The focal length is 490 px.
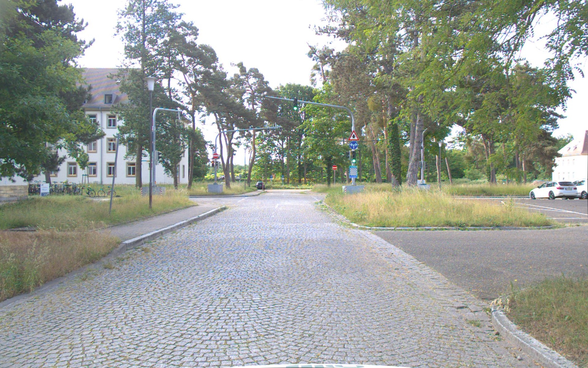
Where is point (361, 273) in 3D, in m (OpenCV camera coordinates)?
(1.06, 1.49, 8.38)

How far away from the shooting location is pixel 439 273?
28.3ft

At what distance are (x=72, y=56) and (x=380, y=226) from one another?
36.0 feet

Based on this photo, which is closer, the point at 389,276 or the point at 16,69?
the point at 389,276

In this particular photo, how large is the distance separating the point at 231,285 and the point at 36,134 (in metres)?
6.23

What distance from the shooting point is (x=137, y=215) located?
60.5 ft

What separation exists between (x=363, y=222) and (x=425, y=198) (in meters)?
4.23

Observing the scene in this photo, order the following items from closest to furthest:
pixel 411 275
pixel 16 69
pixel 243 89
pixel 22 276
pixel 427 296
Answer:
pixel 427 296 → pixel 22 276 → pixel 411 275 → pixel 16 69 → pixel 243 89

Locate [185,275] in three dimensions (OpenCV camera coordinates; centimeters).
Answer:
(-184, 146, 799)

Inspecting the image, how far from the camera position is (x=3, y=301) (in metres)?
6.81

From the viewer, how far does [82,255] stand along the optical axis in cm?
956

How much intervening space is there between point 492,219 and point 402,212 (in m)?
2.98

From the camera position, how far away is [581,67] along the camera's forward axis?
5426mm

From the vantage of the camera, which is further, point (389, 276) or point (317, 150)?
point (317, 150)

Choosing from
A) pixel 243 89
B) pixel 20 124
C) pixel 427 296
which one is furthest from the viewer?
pixel 243 89

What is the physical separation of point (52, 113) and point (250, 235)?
6.10 meters

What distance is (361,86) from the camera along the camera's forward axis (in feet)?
113

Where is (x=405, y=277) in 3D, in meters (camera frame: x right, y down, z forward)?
(1.79, 1.54, 8.32)

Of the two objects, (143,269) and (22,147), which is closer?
(143,269)

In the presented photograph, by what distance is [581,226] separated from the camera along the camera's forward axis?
16.5 metres

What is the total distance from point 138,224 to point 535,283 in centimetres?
1315

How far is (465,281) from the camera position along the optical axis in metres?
7.91

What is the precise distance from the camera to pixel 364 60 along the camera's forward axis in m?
7.78
